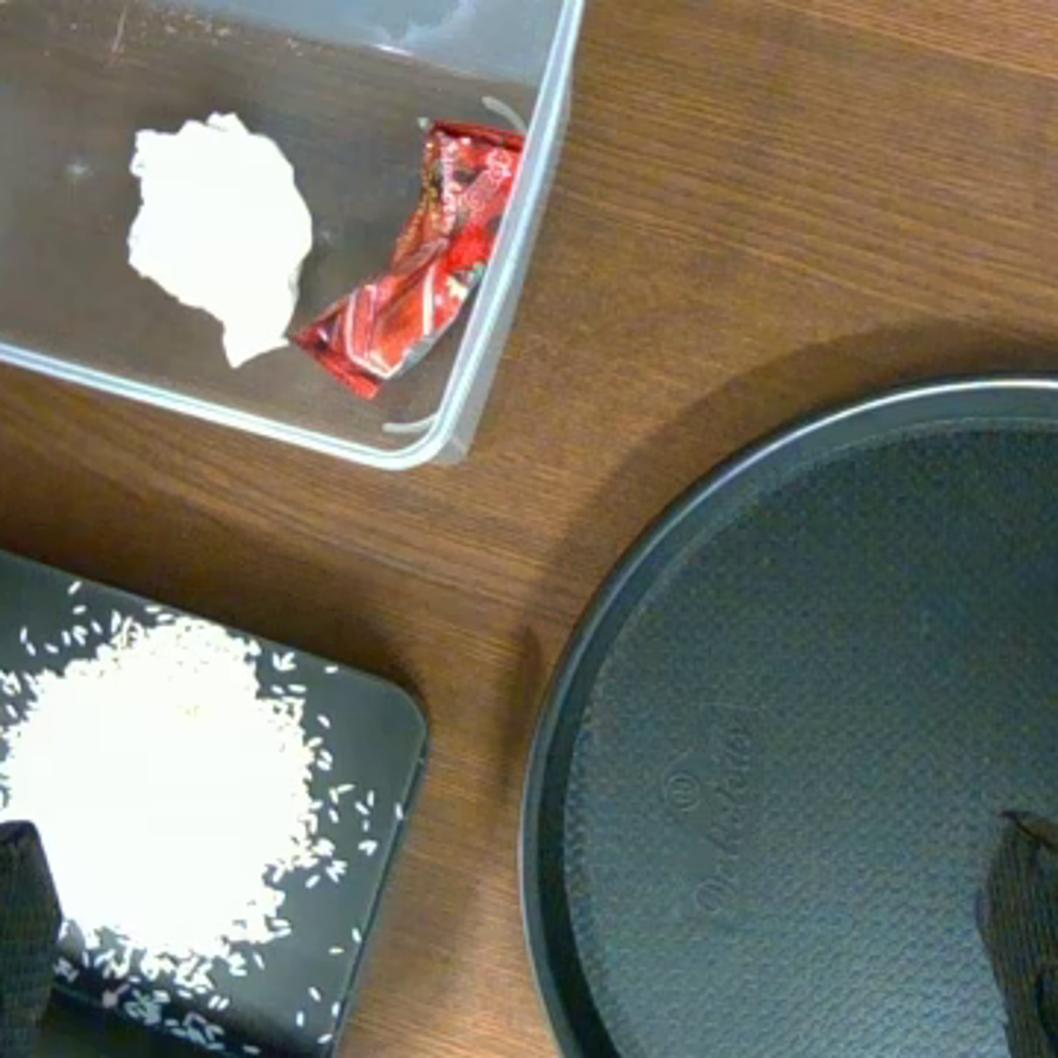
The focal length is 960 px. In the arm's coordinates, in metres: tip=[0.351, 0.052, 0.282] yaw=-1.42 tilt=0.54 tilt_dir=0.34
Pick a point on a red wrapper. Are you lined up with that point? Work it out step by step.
Red wrapper: pixel (383, 324)
Spot straight below the gripper: (608, 671)
Error right in the picture ≈ -0.087 m
Error up in the picture ≈ 0.136 m
Picture right, in the arm's axes = (cos(yaw), sin(yaw)) = (cos(-1.42), sin(-1.42)) = (0.150, -0.989)
Picture up, in the arm's axes = (-sin(yaw), cos(yaw)) = (0.989, 0.150)
Move = error right × picture right + error up × picture up = -0.087 × (0.150, -0.989) + 0.136 × (0.989, 0.150) = (0.121, 0.106) m
Goal = tip + move = (0.351, 0.052) + (0.121, 0.106) = (0.472, 0.158) m
Distance to move = √(0.121² + 0.106²) = 0.161 m
Lined up (within 0.02 m)? 0.161 ≥ 0.02, so no
